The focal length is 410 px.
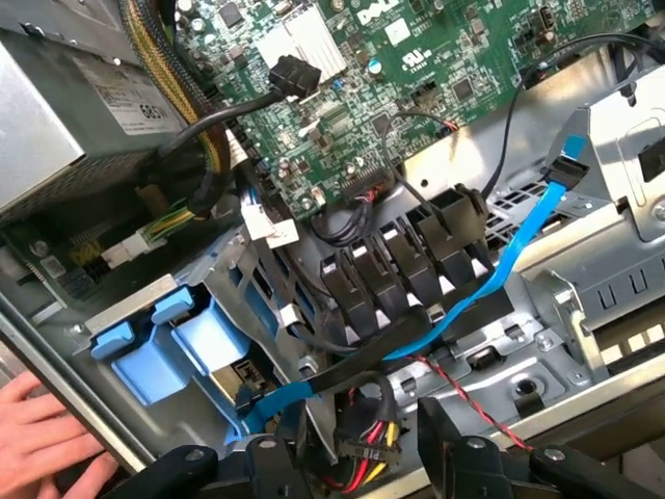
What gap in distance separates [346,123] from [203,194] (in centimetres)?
11.4

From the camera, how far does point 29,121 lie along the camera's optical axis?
136 millimetres

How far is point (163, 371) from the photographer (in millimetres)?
178

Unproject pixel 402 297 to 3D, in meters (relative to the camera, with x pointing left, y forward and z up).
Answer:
(-0.041, 0.236, -0.025)

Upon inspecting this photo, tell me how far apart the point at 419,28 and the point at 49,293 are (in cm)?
25.9

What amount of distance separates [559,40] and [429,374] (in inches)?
9.23

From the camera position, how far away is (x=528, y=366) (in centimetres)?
21.6

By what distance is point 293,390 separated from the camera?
0.180 meters

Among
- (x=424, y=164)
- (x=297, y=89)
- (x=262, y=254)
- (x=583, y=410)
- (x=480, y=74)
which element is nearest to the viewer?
(x=583, y=410)

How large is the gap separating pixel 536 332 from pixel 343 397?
118 mm

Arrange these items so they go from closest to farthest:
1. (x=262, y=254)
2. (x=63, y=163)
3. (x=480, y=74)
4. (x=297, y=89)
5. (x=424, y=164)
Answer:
(x=63, y=163) → (x=297, y=89) → (x=262, y=254) → (x=480, y=74) → (x=424, y=164)

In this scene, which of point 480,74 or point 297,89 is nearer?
point 297,89

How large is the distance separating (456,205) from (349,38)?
0.133 meters

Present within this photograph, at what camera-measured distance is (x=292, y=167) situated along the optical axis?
28.9 cm

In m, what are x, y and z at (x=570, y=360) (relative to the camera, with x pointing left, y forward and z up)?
(-0.121, 0.204, -0.053)

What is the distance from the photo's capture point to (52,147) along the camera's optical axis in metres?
0.139

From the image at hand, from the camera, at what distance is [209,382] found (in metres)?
0.212

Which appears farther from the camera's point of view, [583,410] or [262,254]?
[262,254]

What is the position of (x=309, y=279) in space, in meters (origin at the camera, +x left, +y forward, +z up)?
(0.017, 0.302, -0.018)

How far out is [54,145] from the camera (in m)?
0.138

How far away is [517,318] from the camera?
242mm

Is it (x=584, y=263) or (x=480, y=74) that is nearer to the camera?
(x=584, y=263)

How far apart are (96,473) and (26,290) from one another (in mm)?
225
